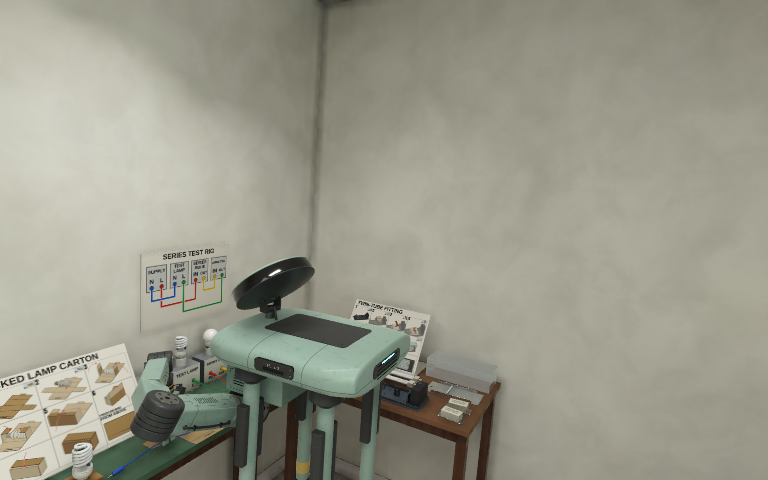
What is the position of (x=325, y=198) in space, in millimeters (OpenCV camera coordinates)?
(-325, -230, 2455)

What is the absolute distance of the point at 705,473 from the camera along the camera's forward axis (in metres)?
1.72

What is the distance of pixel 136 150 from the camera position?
61.27 inches

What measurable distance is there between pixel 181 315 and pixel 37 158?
2.524 ft

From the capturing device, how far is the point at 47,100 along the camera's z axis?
1301 millimetres

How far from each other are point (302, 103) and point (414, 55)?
2.044 feet

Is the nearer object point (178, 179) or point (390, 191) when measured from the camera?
point (178, 179)

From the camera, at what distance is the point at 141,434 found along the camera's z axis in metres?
1.01

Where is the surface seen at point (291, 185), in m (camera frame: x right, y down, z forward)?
(-0.484, -0.285, 2.311)

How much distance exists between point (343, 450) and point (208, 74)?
81.78 inches

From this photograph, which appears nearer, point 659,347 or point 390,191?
point 659,347

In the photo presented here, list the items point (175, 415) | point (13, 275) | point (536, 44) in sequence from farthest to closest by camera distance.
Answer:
point (536, 44), point (13, 275), point (175, 415)

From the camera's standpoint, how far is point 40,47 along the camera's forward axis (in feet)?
4.17

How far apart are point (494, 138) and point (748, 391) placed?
1375mm

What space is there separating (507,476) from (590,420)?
49.8 cm

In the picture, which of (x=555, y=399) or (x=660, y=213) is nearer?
(x=660, y=213)

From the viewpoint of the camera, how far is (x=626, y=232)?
178.0cm

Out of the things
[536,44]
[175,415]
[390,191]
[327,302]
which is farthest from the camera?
[327,302]

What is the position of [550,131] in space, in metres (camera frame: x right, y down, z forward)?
(0.709, -0.462, 1.883)

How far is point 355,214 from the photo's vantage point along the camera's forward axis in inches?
93.38

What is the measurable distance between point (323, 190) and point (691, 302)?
177.3 cm

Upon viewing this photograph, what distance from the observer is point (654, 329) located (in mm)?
1761

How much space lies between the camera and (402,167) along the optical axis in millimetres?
2220
